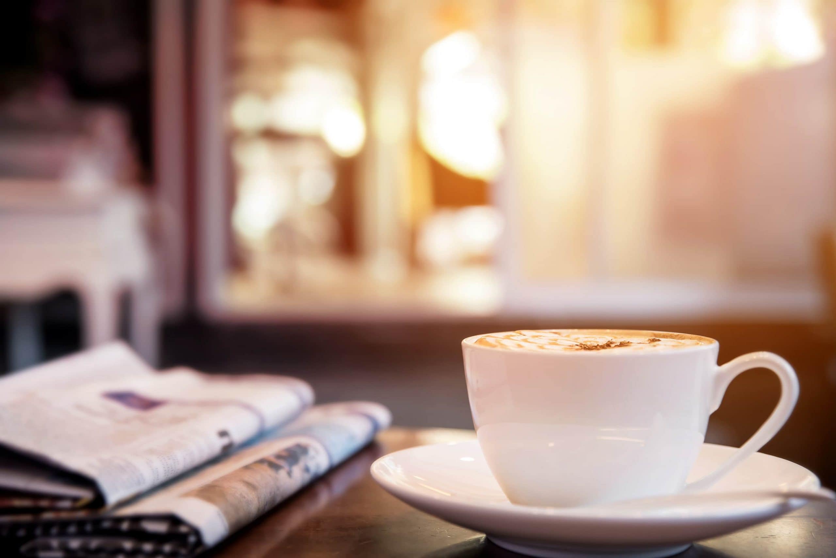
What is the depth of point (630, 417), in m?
0.395
